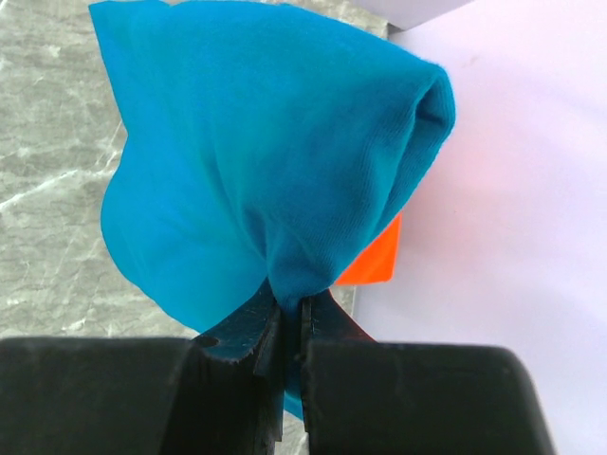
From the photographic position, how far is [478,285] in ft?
1.179

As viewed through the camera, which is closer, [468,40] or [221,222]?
[221,222]

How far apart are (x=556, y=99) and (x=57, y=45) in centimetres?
40.3

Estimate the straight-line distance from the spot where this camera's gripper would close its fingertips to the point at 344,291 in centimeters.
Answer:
32.5

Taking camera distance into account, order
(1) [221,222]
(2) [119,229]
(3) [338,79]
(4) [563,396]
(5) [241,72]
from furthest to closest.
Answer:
(4) [563,396] → (2) [119,229] → (1) [221,222] → (5) [241,72] → (3) [338,79]

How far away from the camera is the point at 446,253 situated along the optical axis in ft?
1.283

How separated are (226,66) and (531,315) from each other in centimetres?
31.5

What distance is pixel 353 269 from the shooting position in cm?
38.8

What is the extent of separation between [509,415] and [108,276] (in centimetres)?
34.7

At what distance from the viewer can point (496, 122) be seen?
1.174 feet

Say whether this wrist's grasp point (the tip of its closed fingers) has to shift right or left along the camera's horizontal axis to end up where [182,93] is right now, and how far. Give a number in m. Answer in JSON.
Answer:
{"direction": "left", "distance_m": 0.050}

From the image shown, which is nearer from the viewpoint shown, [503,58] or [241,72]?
[241,72]

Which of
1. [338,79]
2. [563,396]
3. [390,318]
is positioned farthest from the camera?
[390,318]

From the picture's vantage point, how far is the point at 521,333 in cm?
32.4

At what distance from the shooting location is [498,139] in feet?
1.167

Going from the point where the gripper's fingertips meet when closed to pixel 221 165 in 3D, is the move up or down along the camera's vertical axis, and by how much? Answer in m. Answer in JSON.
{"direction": "up", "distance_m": 0.042}

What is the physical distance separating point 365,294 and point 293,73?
1.280ft

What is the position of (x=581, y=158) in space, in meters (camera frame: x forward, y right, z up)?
(0.295, 0.217, 0.053)

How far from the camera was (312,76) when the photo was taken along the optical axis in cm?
11.9

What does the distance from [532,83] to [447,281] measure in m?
0.202

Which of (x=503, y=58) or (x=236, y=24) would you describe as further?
(x=503, y=58)

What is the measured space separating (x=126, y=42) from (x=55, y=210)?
162 millimetres

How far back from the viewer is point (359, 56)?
114 millimetres

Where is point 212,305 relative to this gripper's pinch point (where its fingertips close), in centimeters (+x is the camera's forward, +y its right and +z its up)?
(3.6, -4.3, -2.2)

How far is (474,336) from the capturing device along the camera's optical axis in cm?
35.9

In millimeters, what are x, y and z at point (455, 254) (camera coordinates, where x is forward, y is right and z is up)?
(382, 148, -30)

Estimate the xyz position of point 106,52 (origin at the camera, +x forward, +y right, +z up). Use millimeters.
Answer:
(223, -123, 104)
